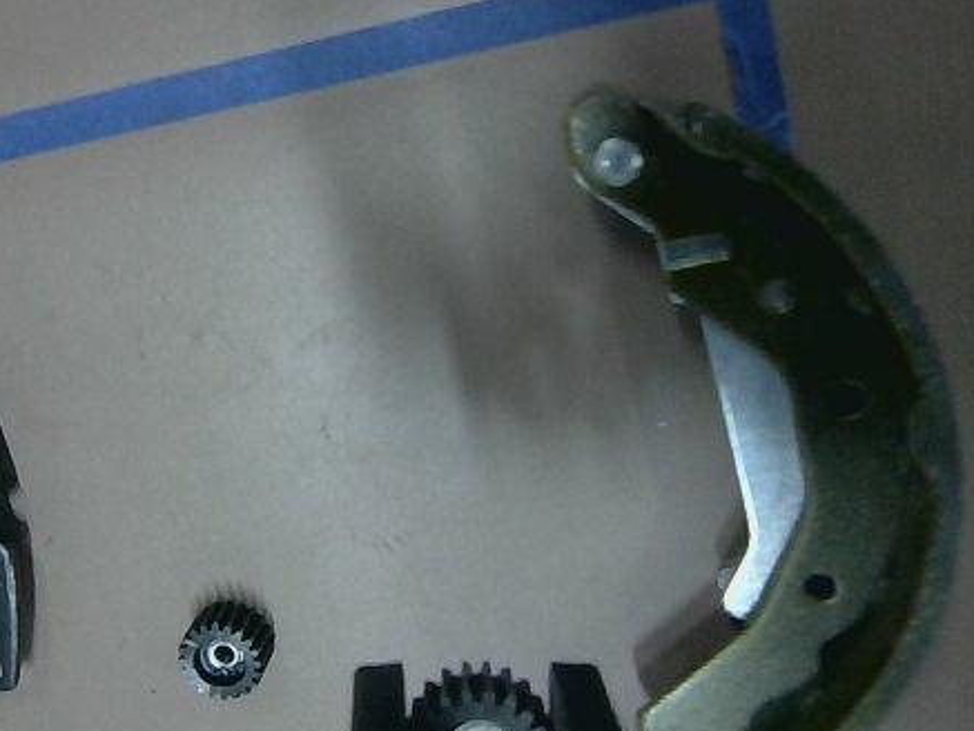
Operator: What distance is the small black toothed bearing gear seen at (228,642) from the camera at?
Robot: It's roughly 25.2 centimetres from the lens.
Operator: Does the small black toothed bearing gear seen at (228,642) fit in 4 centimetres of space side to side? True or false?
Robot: true
